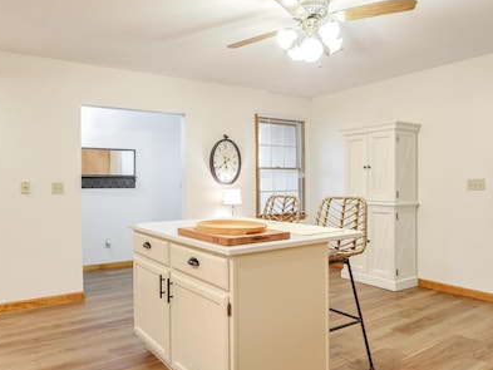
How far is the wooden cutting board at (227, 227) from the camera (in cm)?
196.1
